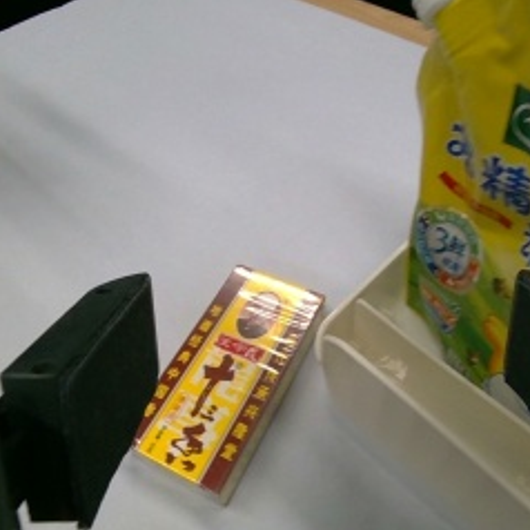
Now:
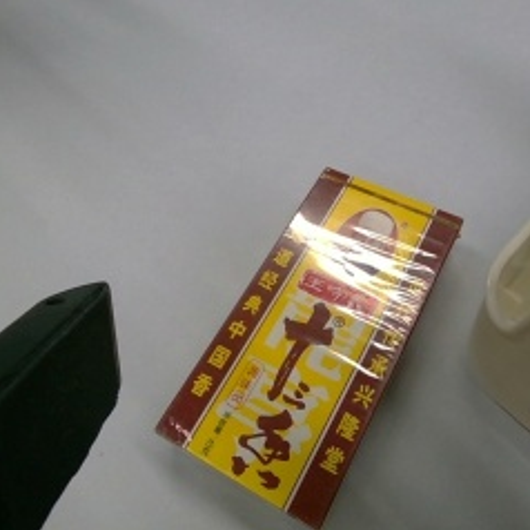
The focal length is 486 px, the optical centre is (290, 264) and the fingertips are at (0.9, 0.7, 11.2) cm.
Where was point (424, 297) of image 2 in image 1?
[295, 348]
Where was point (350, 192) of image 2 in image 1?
[252, 280]
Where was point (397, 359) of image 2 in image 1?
[276, 388]
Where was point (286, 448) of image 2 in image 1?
[200, 446]
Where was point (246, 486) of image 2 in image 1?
[174, 470]
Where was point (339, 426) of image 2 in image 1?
[234, 430]
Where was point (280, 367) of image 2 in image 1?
[199, 396]
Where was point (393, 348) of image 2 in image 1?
[272, 381]
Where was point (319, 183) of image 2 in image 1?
[232, 274]
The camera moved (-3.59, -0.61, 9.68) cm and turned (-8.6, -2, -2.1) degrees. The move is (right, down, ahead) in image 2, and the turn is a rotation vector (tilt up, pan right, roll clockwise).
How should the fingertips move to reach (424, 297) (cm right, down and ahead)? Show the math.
Match in image 1: (295, 348)
Lens distortion: small
With the camera's turn undone = (295, 348) rotated by (8.6, 2, 2.1) degrees = (310, 275)
Parallax in x = 310 − 424 = -114 px
Pixels from centre = 310 − 290 = 20 px
Depth = (focal length × move right − pixels from centre × move ahead) ÷ parallax = (486 × (-3.59) − 20 × 9.68) ÷ (-114) = (-1744.74 − 193.6) ÷ (-114) = -1938.34 ÷ (-114) = 17.0 cm
Right of the camera = (x − centre x) × depth ÷ focal length = (424 − 290) × 17.0 ÷ 486 = 4.7 cm
Down from the camera = (y − centre y) × depth ÷ focal length = (297 − 264) × 17.0 ÷ 486 = 1.2 cm
Offset = (right, down, depth) − fingertips = (4.7, 1.2, 17.0) − (0.9, 0.7, 11.2) = (3.8, 0.5, 5.8) cm
Is that point where the fingertips would close? no
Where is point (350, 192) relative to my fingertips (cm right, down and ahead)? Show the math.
Match in image 1: (252, 280)
Lens distortion: small
With the camera's turn undone = (252, 280) rotated by (8.6, 2, 2.1) degrees = (270, 206)
Parallax in x = 270 − 350 = -80 px
Pixels from centre = 270 − 290 = -20 px
Depth = (focal length × move right − pixels from centre × move ahead) ÷ parallax = (486 × (-3.59) − (-20) × 9.68) ÷ (-80) = (-1744.74 − (-193.6)) ÷ (-80) = -1551.14 ÷ (-80) = 19.4 cm
Right of the camera = (x − centre x) × depth ÷ focal length = (350 − 290) × 19.4 ÷ 486 = 2.4 cm
Down from the camera = (y − centre y) × depth ÷ focal length = (192 − 264) × 19.4 ÷ 486 = -2.9 cm
Offset = (right, down, depth) − fingertips = (2.4, -2.9, 19.4) − (0.9, 0.7, 11.2) = (1.5, -3.6, 8.2) cm
Is that point where the fingertips would close? no
